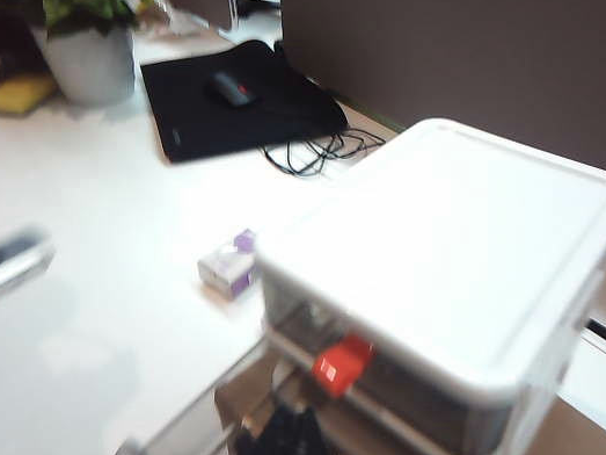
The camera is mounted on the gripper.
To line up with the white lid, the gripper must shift right.
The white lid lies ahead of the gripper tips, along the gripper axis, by 14.4 centimetres.
